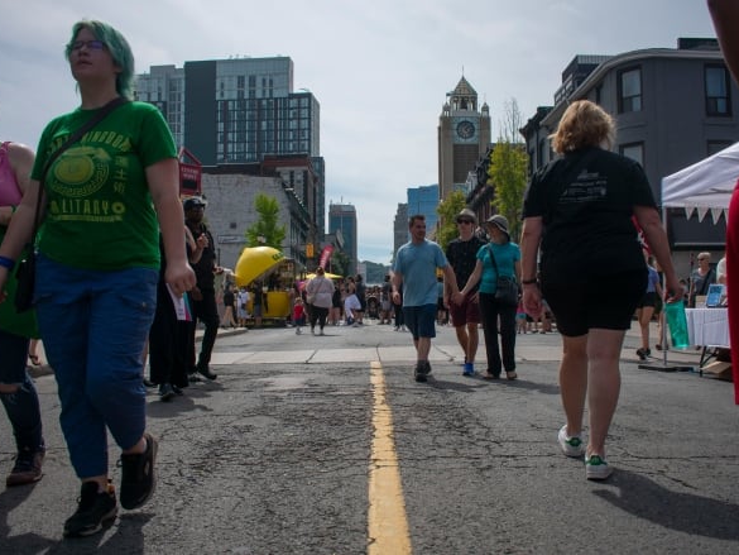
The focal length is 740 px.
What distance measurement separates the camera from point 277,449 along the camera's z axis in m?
4.11

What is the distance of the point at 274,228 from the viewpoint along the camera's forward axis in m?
73.4

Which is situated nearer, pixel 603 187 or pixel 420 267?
pixel 603 187

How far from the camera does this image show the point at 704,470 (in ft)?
11.7

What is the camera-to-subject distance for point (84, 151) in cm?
286

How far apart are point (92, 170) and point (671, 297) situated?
9.93 ft

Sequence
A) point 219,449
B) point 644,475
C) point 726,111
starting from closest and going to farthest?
point 644,475 < point 219,449 < point 726,111

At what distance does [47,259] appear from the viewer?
289cm

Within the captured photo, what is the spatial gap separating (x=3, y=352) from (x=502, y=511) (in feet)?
7.43

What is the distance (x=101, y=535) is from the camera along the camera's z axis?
8.99 ft

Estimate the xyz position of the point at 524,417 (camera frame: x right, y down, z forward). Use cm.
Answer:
(107, 96, 507)

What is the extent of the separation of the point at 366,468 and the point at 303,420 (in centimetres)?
148

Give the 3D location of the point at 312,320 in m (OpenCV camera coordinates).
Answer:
(-1.51, 1.15, 19.90)

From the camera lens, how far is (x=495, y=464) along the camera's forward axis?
3.68 m

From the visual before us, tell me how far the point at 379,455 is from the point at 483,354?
7.38 meters

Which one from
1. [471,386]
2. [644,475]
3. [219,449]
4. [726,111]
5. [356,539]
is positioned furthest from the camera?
[726,111]

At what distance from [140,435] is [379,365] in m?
6.22

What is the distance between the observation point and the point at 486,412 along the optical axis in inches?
208

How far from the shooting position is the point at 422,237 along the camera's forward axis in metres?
8.34

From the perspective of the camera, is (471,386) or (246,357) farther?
(246,357)

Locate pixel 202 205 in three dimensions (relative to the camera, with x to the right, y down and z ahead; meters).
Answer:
(-1.64, -0.71, 7.37)

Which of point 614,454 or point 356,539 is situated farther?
point 614,454

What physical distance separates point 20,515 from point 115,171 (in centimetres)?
142
